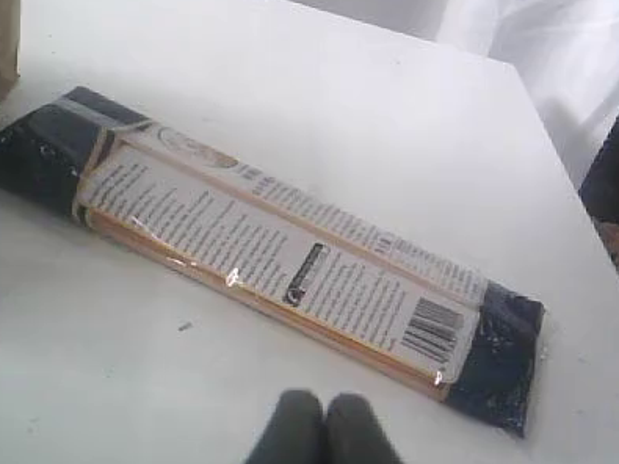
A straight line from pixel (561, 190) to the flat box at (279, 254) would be 276 millimeters long.
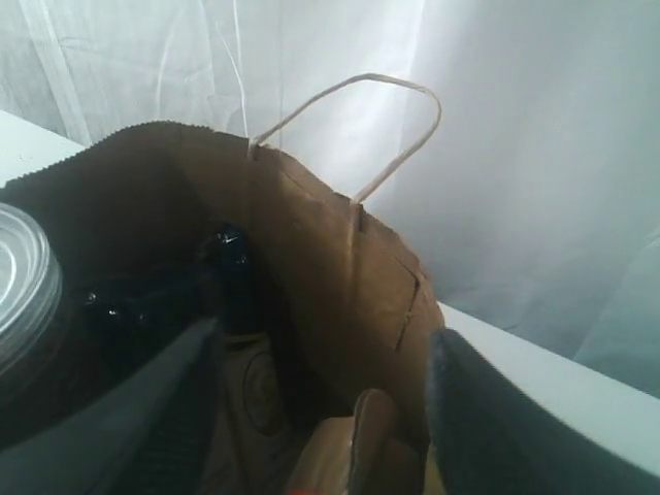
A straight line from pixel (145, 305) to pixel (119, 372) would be 30 millimeters long.
